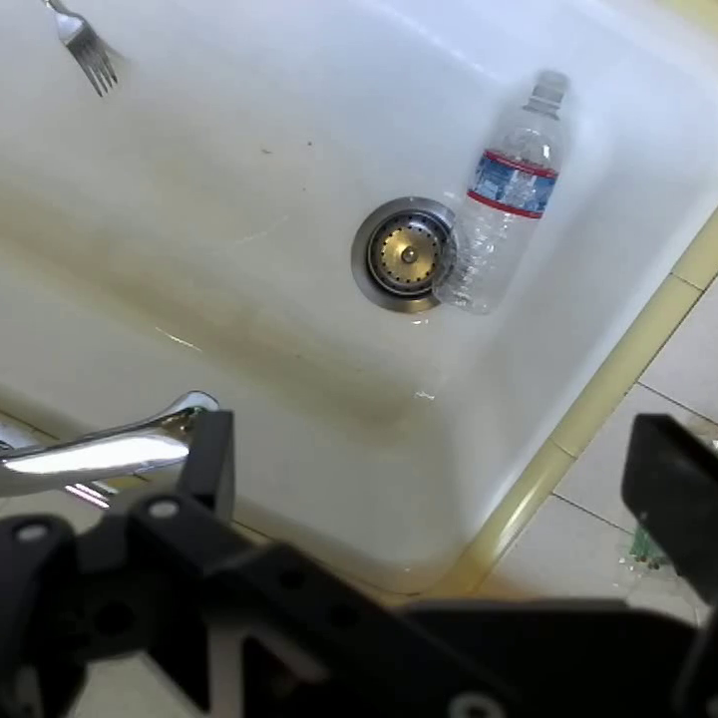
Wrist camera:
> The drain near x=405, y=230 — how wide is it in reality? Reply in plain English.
About 0.086 m across.
